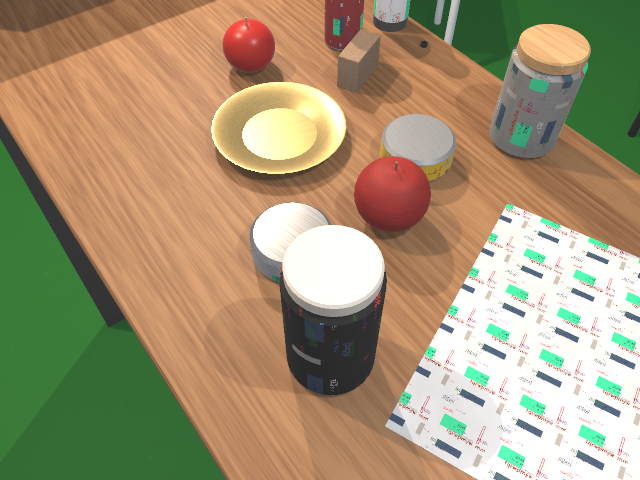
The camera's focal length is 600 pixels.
the jar seen at x=332, y=307 camera depth (centimeters): 41.7
z offset the can seen at x=420, y=143 from the spot at x=621, y=350 (centimeters): 11.8
depth reading for the box seen at x=358, y=60 (centimeters): 75.1
the can seen at x=420, y=143 ↔ the jar seen at x=332, y=307 distance (centimeters): 32.3
which nearer the spot at x=487, y=321 or the spot at x=502, y=460: spot at x=502, y=460
nearer item, the spot at x=269, y=136 vs the spot at x=503, y=316: spot at x=503, y=316
